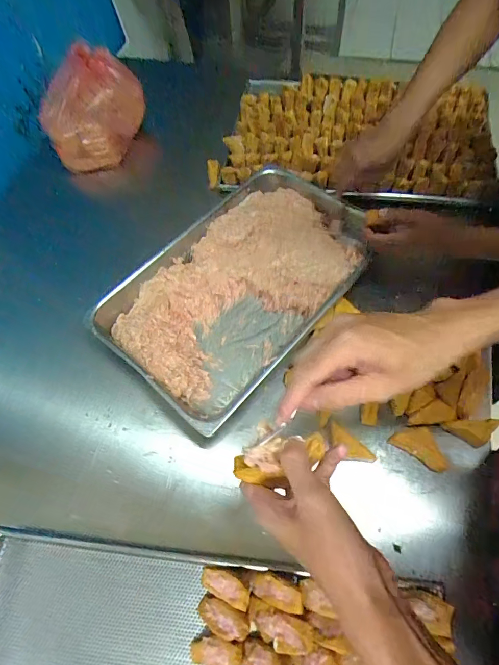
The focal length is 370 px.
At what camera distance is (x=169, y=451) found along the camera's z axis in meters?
1.483

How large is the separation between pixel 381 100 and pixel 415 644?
115.3 centimetres

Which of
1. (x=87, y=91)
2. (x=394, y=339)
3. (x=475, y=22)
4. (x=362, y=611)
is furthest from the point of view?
(x=87, y=91)

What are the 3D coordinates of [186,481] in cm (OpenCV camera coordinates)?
(-23.0, 54.8, 137.7)

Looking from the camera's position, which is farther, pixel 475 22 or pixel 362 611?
pixel 475 22

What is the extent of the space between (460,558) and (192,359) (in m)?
0.516

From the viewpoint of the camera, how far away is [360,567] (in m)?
0.254

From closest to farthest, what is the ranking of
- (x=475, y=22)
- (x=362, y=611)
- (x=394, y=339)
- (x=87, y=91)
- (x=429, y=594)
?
(x=362, y=611), (x=394, y=339), (x=429, y=594), (x=475, y=22), (x=87, y=91)

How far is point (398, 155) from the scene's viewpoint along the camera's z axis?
3.311ft

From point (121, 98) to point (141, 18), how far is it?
111.1 centimetres

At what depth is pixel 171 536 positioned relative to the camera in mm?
1329

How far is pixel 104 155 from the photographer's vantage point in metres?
1.006

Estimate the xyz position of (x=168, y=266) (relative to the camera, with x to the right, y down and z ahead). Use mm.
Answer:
(-164, -133, 757)

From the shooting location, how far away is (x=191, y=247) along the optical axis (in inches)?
30.89

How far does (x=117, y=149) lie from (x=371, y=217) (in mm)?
773

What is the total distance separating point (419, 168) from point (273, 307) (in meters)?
0.482

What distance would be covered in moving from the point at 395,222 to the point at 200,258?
0.378 meters

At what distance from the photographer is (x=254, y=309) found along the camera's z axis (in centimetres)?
74.7

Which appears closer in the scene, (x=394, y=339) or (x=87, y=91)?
(x=394, y=339)

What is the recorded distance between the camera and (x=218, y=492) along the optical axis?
135.8cm

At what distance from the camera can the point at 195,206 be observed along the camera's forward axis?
1.334m

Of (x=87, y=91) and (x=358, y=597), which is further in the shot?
(x=87, y=91)

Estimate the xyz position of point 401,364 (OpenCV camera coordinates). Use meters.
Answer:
(0.124, 0.027, 0.306)
